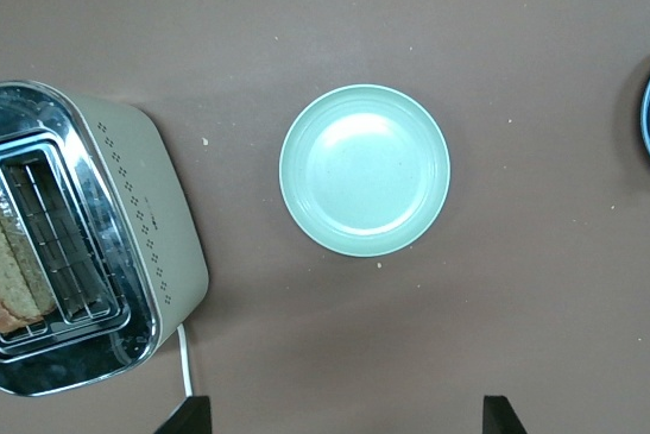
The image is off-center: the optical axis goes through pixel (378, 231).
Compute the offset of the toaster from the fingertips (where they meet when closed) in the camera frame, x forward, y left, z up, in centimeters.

(19.5, 21.5, 8.9)

